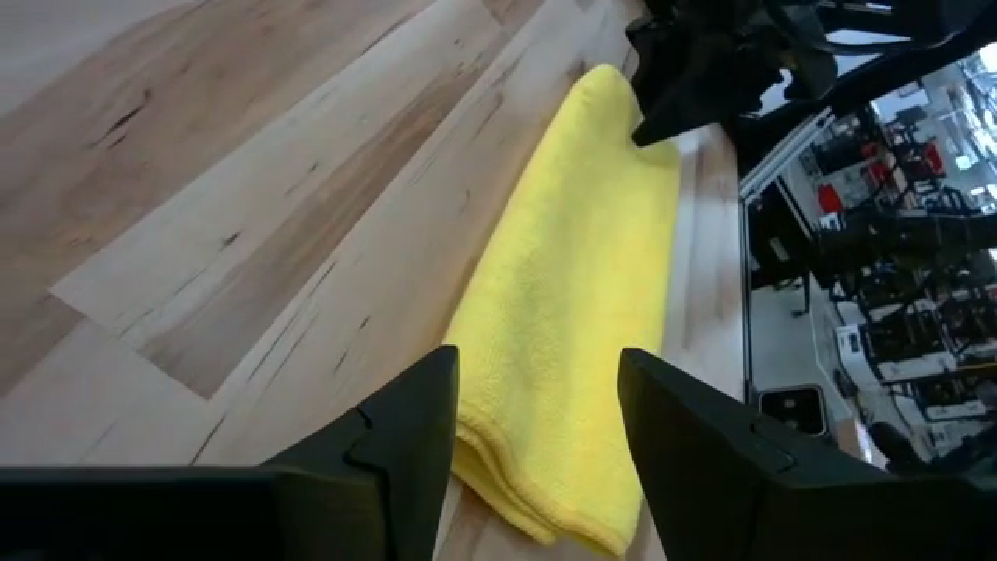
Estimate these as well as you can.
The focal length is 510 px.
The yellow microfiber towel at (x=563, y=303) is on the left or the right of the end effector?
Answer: For the yellow microfiber towel at (x=563, y=303), it's right.
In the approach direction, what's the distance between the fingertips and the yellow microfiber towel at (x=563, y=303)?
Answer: 14.4 centimetres more.
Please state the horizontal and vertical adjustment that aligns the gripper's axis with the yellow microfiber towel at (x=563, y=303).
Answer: It's 2.1 centimetres right and 4.2 centimetres down.
